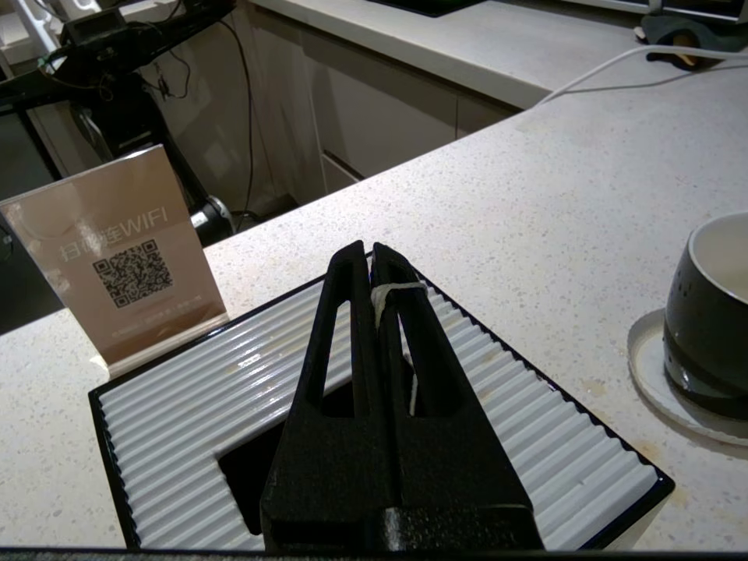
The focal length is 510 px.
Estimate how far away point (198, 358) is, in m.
0.196
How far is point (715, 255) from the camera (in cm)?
28.8
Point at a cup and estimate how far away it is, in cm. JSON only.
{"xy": [745, 302], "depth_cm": 24.2}
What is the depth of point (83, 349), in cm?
42.7
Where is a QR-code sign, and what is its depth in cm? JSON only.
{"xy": [135, 275], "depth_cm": 36.3}
